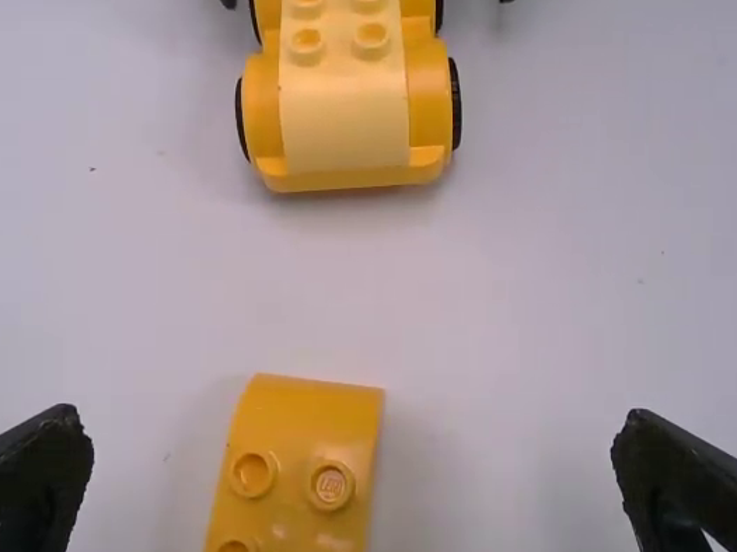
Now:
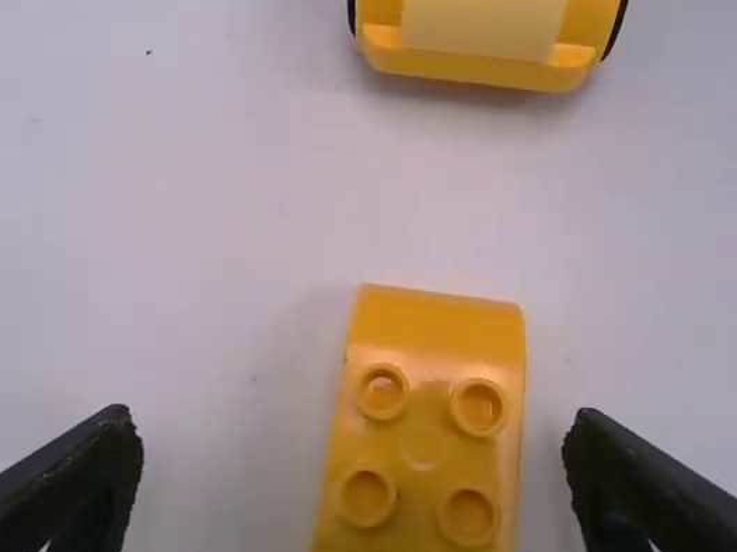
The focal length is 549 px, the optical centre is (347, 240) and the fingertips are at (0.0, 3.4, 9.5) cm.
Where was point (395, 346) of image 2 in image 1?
[269, 432]
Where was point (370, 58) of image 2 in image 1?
[262, 181]
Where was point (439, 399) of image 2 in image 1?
[299, 477]
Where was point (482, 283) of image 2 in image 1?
[362, 367]
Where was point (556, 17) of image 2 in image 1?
[404, 130]
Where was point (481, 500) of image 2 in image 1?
out of view
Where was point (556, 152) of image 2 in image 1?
[426, 239]
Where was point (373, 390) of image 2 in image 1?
[245, 471]
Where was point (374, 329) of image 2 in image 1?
[253, 418]
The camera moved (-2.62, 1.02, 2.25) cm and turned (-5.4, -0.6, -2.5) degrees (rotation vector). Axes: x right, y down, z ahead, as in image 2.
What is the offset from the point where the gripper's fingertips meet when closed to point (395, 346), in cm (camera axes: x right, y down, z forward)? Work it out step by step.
Same point in image 1: (269, 432)
Lens distortion: small
Without the rotation = (269, 432) rotated by (5.4, 0.6, 2.5) degrees = (270, 372)
Parallax in x = 270 − 395 = -125 px
Pixels from centre = 270 − 347 = -77 px
Depth = (focal length × move right − pixels from centre × move ahead) / parallax = (549 × (-2.62) − (-77) × 2.25) / (-125) = (-1438.38 − (-173.25)) / (-125) = -1265.13 / (-125) = 10.1 cm
Right of the camera = (x − centre x) × depth / focal length = (395 − 347) × 10.1 / 549 = 0.9 cm
Down from the camera = (y − centre y) × depth / focal length = (346 − 240) × 10.1 / 549 = 2.0 cm
From the fingertips = (right, down, depth) − fingertips = (0.9, 2.0, 10.1) − (0.0, 3.4, 9.5) = (0.9, -1.4, 0.6) cm
Between the fingers? maybe
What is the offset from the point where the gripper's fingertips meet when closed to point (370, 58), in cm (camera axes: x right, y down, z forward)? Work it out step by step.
Same point in image 1: (262, 181)
Lens distortion: small
Without the rotation = (262, 181) rotated by (5.4, 0.6, 2.5) degrees = (270, 125)
Parallax in x = 270 − 370 = -100 px
Pixels from centre = 270 − 347 = -77 px
Depth = (focal length × move right − pixels from centre × move ahead) / parallax = (549 × (-2.62) − (-77) × 2.25) / (-100) = (-1438.38 − (-173.25)) / (-100) = -1265.13 / (-100) = 12.7 cm
Right of the camera = (x − centre x) × depth / focal length = (370 − 347) × 12.7 / 549 = 0.5 cm
Down from the camera = (y − centre y) × depth / focal length = (58 − 240) × 12.7 / 549 = -4.2 cm
From the fingertips = (right, down, depth) − fingertips = (0.5, -4.2, 12.7) − (0.0, 3.4, 9.5) = (0.5, -7.6, 3.2) cm
Between the fingers? no
